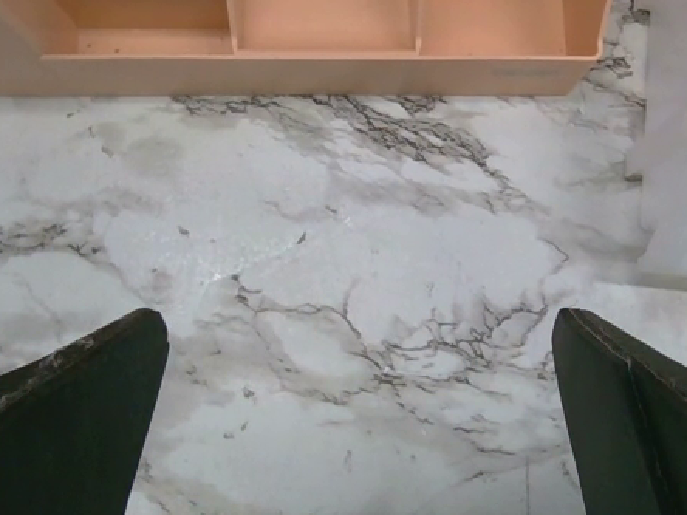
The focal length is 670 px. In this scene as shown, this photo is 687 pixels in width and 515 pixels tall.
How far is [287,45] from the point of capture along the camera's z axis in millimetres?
307

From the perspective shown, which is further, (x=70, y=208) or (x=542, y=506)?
(x=70, y=208)

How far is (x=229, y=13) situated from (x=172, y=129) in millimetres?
72

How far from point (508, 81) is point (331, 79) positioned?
0.084 m

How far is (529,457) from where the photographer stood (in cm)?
30.3

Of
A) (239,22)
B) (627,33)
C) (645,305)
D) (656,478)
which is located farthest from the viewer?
(627,33)

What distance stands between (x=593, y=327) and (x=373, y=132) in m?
0.217

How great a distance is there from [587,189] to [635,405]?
241 millimetres

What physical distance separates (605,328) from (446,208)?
7.91 inches

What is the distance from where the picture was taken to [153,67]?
29.9cm

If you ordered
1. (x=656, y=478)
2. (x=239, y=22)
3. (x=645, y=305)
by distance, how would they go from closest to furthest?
(x=656, y=478)
(x=239, y=22)
(x=645, y=305)

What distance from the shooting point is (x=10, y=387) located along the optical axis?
100 mm

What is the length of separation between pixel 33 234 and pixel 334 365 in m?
0.153

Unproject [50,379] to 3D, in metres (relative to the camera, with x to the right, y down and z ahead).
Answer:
(-0.043, 0.018, 0.103)

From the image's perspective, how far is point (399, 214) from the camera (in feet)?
1.051

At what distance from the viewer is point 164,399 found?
12.17 inches

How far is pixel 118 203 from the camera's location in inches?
12.71

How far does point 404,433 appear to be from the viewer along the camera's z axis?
12.02 inches

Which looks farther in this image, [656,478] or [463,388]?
[463,388]

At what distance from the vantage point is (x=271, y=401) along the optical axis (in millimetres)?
308

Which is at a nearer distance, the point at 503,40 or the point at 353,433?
the point at 353,433

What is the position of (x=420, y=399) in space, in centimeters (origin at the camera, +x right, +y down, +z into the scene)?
(3.6, 6.5, 30.7)

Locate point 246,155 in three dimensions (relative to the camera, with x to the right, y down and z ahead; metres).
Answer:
(-0.046, -0.049, 0.326)
